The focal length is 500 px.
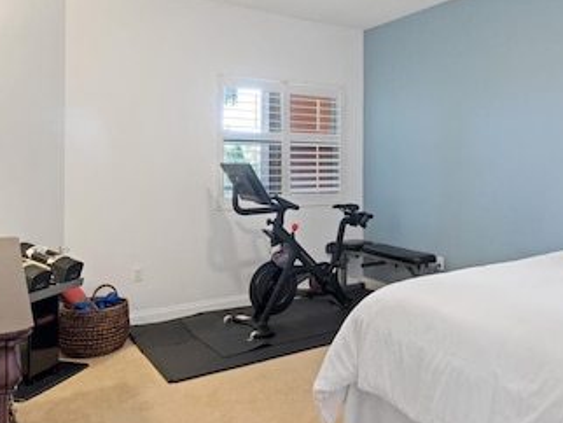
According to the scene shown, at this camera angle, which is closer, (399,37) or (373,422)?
(373,422)

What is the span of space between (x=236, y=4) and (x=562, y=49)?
2.66 m

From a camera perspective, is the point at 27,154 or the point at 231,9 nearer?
the point at 27,154

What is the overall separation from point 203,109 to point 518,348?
3365 mm

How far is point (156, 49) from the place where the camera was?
406 cm

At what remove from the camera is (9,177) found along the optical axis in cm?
346

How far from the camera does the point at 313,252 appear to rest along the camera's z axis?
498 centimetres

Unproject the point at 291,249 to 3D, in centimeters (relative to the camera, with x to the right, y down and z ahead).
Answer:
(9, 27, 389)

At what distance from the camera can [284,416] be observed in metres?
2.71

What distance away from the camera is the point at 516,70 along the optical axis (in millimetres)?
3526

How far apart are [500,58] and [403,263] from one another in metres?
1.86

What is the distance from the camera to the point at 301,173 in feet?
16.1

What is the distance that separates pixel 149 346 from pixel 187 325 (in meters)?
0.44

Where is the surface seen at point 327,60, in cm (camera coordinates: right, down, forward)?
(48, -153, 490)

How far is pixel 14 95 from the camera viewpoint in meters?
3.45

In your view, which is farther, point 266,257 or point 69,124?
point 266,257

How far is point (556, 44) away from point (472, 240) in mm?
1627

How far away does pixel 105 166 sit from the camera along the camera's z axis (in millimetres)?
3971

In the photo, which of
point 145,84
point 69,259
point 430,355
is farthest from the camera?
point 145,84

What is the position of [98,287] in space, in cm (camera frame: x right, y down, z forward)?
(-133, 54, 400)

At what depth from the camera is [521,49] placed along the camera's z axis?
11.4 ft

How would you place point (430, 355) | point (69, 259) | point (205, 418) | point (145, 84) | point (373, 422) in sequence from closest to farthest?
point (430, 355), point (373, 422), point (205, 418), point (69, 259), point (145, 84)

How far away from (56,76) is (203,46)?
1166 millimetres
